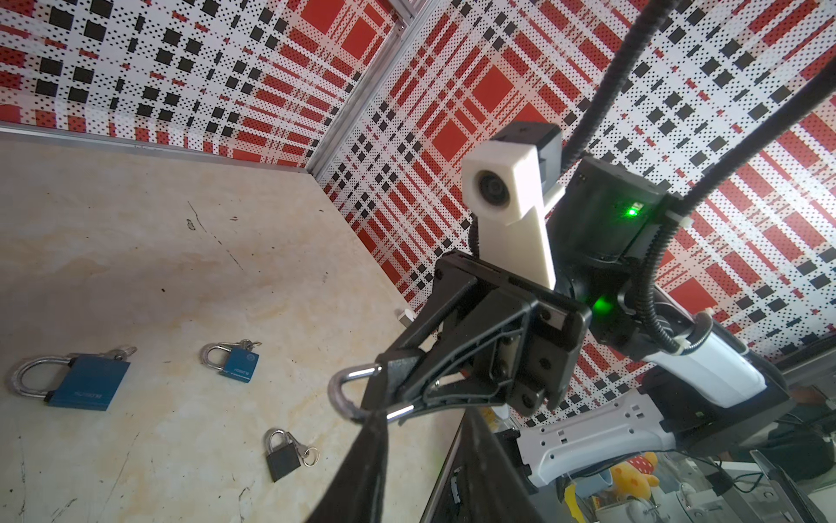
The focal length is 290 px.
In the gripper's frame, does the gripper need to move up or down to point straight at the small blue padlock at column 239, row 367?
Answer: down
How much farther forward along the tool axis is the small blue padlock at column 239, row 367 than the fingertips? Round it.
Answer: around 22 cm
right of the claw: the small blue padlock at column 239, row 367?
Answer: no
